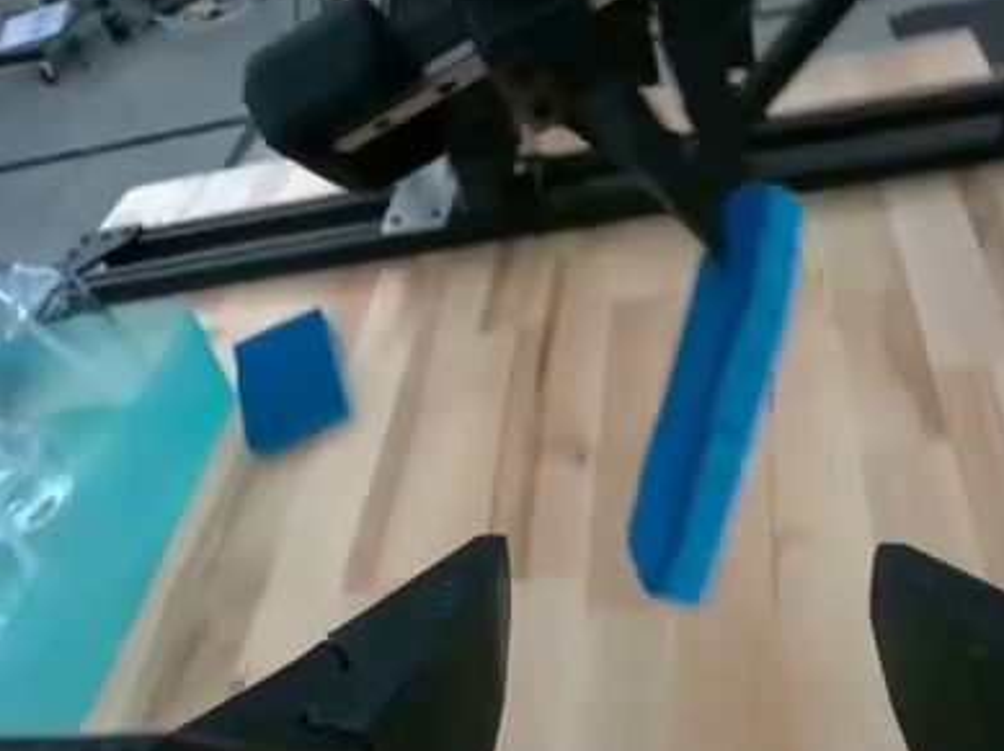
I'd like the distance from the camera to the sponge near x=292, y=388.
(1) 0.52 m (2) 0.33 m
(1)
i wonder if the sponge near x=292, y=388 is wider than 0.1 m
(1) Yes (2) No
(2)
